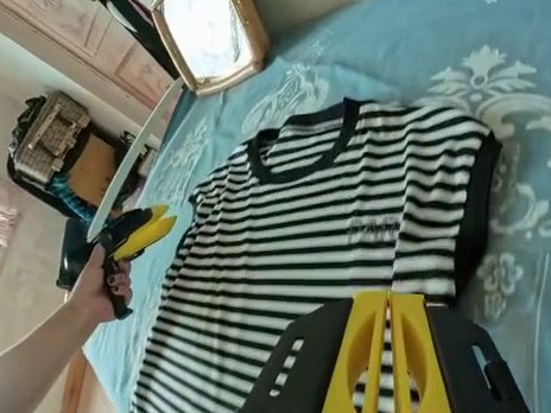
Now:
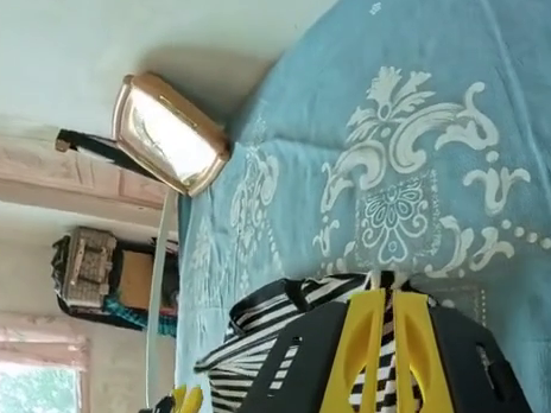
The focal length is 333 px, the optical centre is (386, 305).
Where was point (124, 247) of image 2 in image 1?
[93, 130]
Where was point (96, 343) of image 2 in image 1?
[26, 221]
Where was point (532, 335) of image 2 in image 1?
out of view
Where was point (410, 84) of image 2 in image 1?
[512, 70]
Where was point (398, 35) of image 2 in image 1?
[509, 28]
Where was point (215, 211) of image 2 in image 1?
[224, 115]
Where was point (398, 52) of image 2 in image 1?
[506, 41]
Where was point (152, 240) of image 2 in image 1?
[124, 134]
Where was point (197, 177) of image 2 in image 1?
[215, 78]
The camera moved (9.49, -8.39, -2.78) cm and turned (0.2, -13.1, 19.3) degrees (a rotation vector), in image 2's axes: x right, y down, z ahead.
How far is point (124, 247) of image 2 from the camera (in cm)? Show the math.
Match in image 1: (93, 130)
Lens distortion: too large to triangulate
Depth ≈ 208.8 cm
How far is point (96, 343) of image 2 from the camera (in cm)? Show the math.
Match in image 1: (26, 221)
Lens distortion: too large to triangulate
Depth ≈ 240.4 cm
